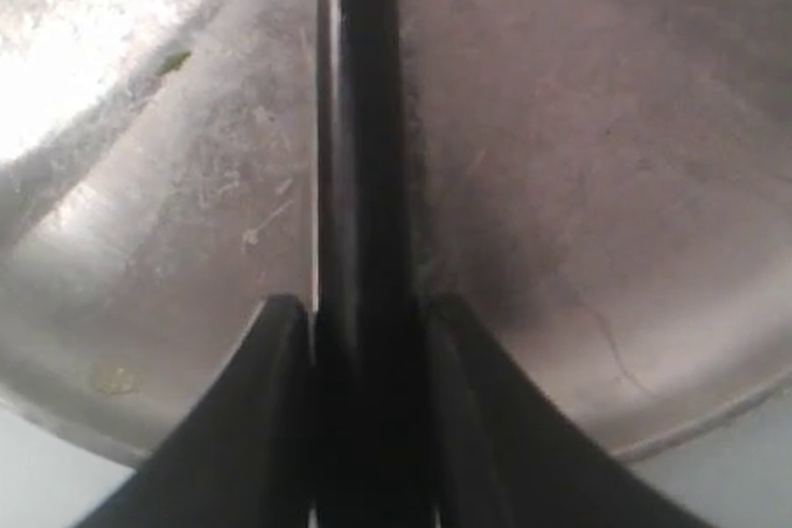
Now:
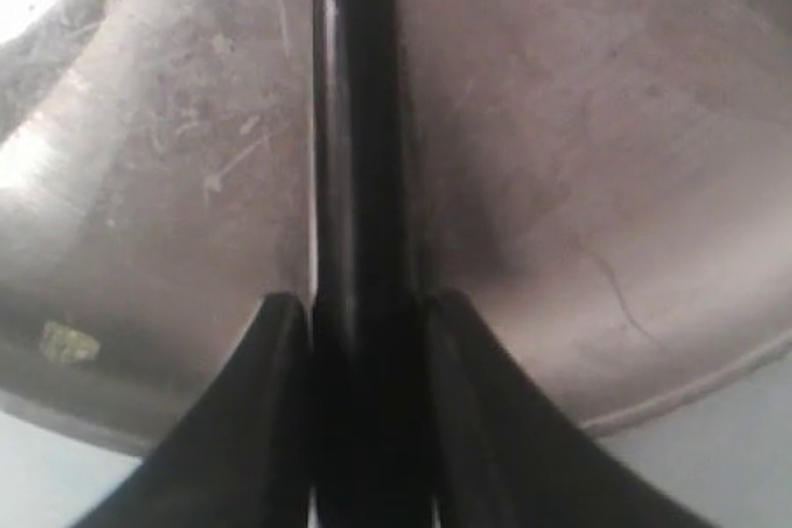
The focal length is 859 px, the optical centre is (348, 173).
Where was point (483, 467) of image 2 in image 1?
on the gripper
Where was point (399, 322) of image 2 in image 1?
on the gripper
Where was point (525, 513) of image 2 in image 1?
on the gripper
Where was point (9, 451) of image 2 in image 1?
[72, 486]
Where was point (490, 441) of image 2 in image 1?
on the gripper
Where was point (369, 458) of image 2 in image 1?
on the gripper
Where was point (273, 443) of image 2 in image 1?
on the gripper
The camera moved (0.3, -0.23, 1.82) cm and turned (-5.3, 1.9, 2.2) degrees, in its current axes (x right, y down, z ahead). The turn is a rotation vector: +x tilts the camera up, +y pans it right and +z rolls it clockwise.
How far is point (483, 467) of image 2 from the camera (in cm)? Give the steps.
Match in image 1: it moves with the camera, so can't triangulate
Depth by eye ≈ 7.9 cm
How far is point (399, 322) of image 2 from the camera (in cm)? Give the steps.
Match in image 1: it moves with the camera, so can't triangulate
Depth by eye ≈ 11.0 cm
